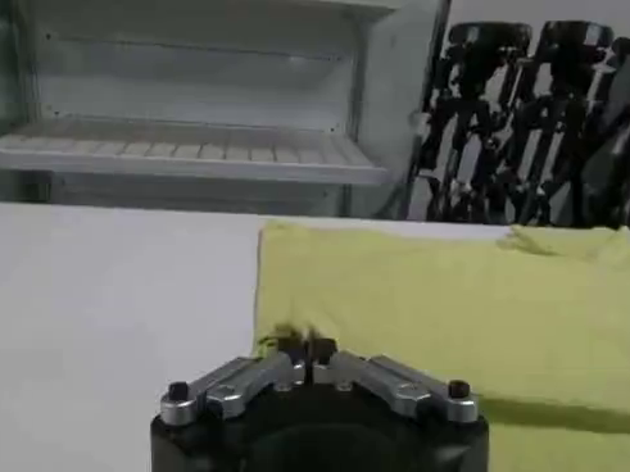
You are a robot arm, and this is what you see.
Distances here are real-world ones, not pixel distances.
Straight-line distance, pixel <624, 219> to pixel <315, 298>: 1212 mm.
Checking pixel <552, 144> against pixel <451, 105>, the farther from the camera turns out to be pixel <552, 144>.
Judging by eye, pixel <381, 173> is 962 mm from the camera.
